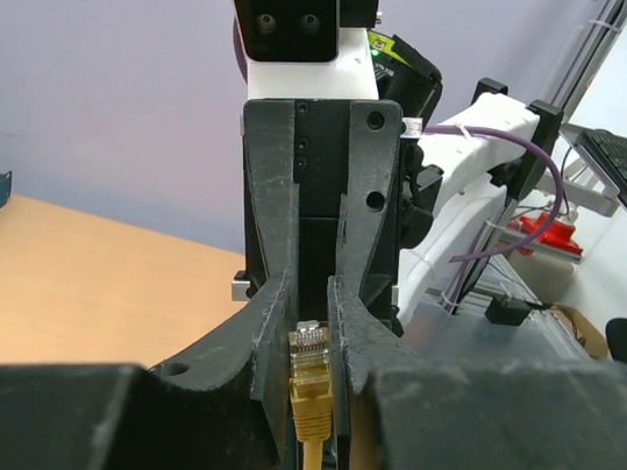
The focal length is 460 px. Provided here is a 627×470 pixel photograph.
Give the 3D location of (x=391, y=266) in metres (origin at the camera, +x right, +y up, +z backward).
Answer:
(0.033, -0.013, -0.191)

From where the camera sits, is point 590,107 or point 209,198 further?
point 590,107

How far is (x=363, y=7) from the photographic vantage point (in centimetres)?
18.9

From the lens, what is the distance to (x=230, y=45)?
25.60 inches

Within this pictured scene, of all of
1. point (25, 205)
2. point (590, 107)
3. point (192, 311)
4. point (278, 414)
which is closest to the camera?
point (278, 414)

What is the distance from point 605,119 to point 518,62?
236.3 cm

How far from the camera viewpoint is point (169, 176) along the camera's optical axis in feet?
2.405

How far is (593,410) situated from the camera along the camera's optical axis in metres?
0.031

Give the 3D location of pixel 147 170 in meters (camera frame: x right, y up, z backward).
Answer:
(-0.263, 0.102, -0.727)

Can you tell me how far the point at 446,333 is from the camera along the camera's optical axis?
0.774 m

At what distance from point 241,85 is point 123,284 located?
0.328 meters

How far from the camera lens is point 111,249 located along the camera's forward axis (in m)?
0.664

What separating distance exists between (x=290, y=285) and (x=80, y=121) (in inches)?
26.43

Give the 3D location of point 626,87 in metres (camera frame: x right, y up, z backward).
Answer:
(1.748, 0.822, -2.453)

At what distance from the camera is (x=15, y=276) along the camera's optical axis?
1.825 ft

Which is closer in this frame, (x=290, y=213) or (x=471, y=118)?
(x=290, y=213)

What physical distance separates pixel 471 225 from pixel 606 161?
0.702 feet

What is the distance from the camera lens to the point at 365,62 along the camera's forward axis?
8.05 inches

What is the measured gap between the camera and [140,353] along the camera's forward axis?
0.519 metres

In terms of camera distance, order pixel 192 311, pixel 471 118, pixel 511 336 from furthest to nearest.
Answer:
1. pixel 511 336
2. pixel 192 311
3. pixel 471 118

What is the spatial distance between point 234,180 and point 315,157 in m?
0.569

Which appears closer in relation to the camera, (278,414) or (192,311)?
(278,414)

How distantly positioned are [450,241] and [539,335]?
529mm
